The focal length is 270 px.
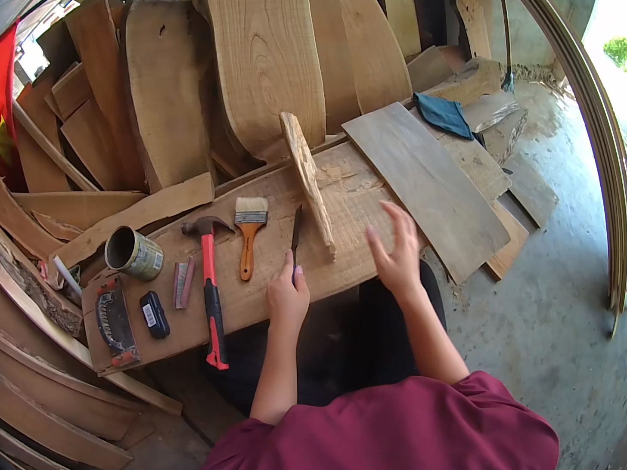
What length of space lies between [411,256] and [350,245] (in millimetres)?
186

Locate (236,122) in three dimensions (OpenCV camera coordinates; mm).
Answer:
(-195, -287, 609)

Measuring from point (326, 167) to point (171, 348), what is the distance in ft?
1.815

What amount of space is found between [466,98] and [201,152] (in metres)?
0.909

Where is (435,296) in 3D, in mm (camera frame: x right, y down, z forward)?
(300, 150, 588)

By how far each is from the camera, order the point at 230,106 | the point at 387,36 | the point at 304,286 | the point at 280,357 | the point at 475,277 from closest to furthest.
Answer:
1. the point at 280,357
2. the point at 304,286
3. the point at 230,106
4. the point at 387,36
5. the point at 475,277

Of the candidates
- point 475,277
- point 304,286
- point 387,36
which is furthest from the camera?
point 475,277

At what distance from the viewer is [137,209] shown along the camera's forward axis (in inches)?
24.11

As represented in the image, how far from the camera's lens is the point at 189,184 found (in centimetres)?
62.4

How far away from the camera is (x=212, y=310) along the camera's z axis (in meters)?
0.499

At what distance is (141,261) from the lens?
48.4cm

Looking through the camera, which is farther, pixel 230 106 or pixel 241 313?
pixel 230 106

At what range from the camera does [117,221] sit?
2.005 ft

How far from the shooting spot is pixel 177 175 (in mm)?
640

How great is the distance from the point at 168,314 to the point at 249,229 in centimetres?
27.2

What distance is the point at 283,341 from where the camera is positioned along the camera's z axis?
421 millimetres

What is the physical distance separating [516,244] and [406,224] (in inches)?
29.60

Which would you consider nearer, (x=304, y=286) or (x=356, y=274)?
(x=304, y=286)

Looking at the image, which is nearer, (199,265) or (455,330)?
(199,265)

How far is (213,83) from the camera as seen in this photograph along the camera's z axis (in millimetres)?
573

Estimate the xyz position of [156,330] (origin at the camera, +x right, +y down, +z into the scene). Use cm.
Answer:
(-34.7, 21.1, 48.4)

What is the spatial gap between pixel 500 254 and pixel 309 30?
3.098 feet

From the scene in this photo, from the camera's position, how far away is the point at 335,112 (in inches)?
30.05
